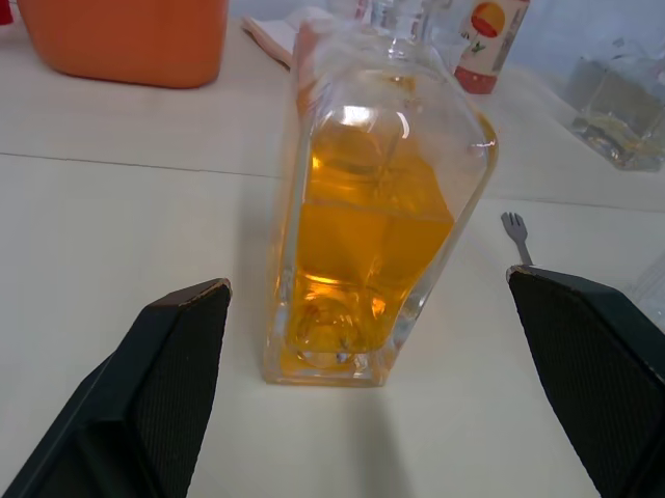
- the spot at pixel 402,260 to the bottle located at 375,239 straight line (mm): 12
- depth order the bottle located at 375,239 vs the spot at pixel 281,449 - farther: spot at pixel 281,449
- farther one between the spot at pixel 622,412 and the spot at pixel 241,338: spot at pixel 241,338
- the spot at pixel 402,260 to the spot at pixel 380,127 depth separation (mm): 27
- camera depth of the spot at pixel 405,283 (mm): 131
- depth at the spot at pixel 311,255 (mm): 126
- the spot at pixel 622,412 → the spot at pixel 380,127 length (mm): 73
